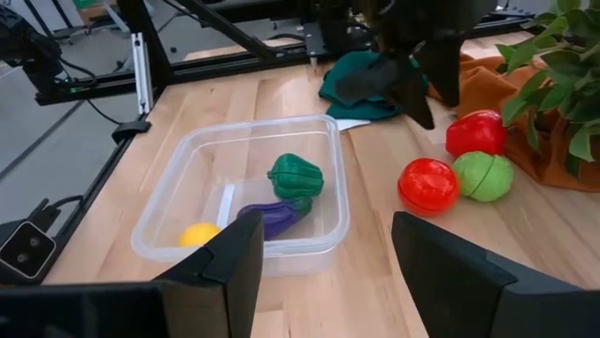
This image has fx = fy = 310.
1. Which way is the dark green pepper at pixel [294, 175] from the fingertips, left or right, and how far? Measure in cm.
1.3 cm left
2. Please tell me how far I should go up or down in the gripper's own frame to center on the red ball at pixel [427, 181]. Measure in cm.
5.0 cm down
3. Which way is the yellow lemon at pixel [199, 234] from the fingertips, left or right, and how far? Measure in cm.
9.4 cm left
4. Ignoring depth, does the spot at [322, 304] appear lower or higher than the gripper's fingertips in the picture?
lower
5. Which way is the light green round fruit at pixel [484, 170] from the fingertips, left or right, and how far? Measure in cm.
16.0 cm right
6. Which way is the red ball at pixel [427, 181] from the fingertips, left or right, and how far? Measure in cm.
10.7 cm right
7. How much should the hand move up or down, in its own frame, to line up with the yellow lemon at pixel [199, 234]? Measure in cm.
8.7 cm down
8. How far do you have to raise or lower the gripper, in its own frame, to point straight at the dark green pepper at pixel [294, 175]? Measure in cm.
5.3 cm down
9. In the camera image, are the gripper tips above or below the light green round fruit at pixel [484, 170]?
below
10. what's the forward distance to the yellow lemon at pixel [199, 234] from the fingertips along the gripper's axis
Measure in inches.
5.1 in
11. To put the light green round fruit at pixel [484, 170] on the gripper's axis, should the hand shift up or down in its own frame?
down
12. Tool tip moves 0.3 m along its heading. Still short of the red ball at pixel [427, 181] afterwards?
no
